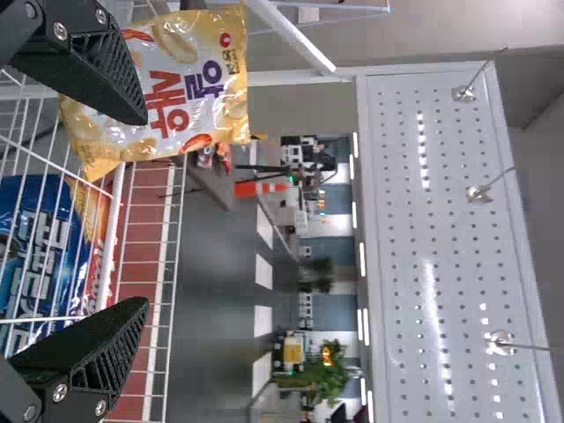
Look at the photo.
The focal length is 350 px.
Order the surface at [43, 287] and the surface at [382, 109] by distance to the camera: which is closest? The surface at [43, 287] is in front.
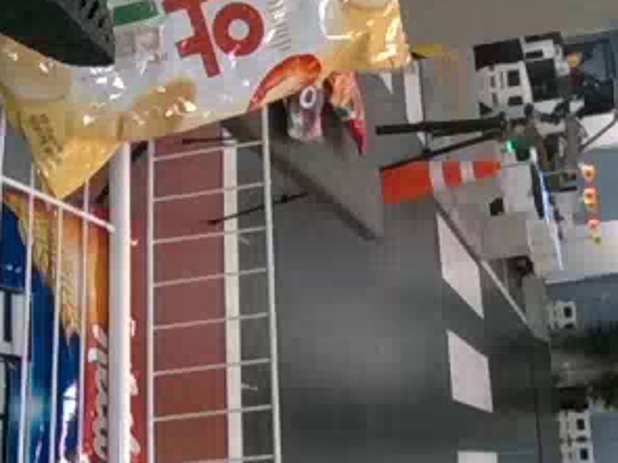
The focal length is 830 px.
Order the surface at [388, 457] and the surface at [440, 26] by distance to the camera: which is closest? The surface at [440, 26] is in front.
